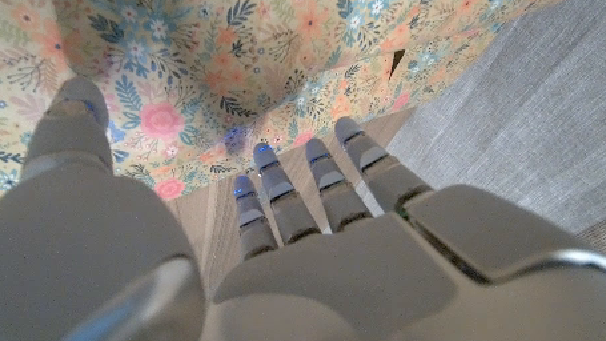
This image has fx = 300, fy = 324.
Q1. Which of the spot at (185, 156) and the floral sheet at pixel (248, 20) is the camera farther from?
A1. the spot at (185, 156)

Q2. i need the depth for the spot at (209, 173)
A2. about 231 millimetres

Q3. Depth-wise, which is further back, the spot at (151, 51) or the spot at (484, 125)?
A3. the spot at (484, 125)

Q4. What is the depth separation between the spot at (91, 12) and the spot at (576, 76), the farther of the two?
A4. about 222 millimetres

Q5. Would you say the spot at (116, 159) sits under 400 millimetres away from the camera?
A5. yes

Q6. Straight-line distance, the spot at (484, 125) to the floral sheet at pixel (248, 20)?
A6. about 383 millimetres

